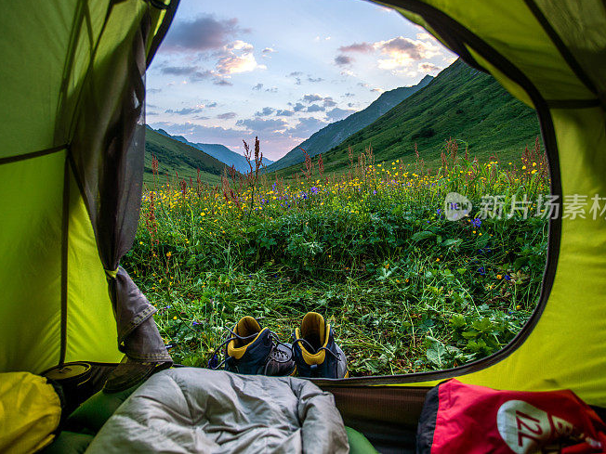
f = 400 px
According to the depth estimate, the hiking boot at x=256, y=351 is 0.93 meters from the camera.
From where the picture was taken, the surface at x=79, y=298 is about 0.94 meters away.
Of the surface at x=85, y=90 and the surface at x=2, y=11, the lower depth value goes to the surface at x=2, y=11.
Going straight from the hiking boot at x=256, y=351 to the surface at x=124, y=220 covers 0.42 meters.
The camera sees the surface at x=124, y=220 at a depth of 0.88 meters.
